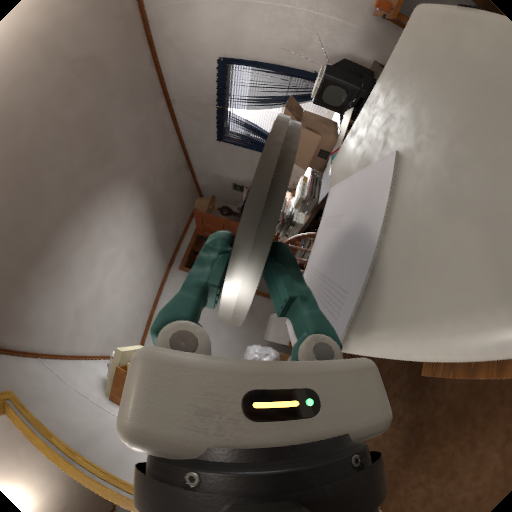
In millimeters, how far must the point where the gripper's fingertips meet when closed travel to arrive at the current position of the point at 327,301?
160

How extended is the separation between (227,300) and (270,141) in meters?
0.084

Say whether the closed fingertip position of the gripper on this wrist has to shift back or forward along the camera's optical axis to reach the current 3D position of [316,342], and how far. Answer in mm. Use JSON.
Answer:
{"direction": "back", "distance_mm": 50}

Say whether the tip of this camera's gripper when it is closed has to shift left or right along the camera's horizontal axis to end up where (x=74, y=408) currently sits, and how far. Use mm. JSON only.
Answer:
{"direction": "left", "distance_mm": 1139}

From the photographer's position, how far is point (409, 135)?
0.138m

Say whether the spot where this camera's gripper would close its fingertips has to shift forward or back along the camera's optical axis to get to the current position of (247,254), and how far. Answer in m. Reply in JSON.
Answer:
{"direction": "back", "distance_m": 0.030}

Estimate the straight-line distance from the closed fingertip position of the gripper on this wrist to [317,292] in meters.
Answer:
0.194

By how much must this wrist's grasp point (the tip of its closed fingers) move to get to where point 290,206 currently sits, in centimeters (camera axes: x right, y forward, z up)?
(29.4, 158.8, 41.4)

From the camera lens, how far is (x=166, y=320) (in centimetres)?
6.6

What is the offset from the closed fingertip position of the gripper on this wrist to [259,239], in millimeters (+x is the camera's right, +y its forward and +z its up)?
(6, -30, 5)

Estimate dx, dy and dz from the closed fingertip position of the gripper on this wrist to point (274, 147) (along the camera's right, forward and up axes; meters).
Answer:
(0.013, -0.032, 0.050)

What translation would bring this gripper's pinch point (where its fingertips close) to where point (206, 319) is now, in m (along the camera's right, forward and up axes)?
(-0.725, 2.806, -0.937)

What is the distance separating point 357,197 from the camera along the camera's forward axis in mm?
235

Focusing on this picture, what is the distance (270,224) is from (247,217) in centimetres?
1.1

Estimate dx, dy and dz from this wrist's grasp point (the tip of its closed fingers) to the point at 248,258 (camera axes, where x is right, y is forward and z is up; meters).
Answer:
(0.001, -0.029, -0.003)

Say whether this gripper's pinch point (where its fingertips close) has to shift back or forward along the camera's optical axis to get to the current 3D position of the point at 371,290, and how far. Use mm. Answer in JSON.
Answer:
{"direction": "forward", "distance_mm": 39}

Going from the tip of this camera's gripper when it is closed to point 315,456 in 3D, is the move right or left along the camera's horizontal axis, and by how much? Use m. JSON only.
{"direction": "right", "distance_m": 0.016}

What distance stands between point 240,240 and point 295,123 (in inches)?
3.28

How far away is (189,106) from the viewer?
1890 mm

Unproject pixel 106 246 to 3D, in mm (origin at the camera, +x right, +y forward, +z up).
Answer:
(-1499, 1727, 95)
